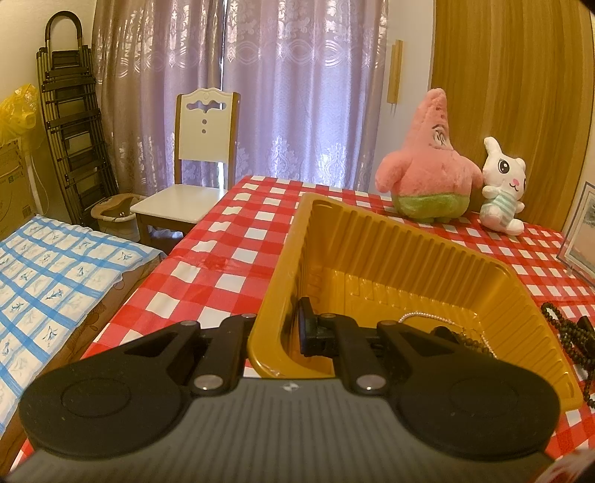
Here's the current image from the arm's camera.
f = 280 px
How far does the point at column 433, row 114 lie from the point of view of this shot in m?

0.42 m

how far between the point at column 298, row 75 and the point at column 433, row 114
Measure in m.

1.00 m

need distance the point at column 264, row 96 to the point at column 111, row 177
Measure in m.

1.30 m

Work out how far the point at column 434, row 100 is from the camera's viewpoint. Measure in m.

0.41 m

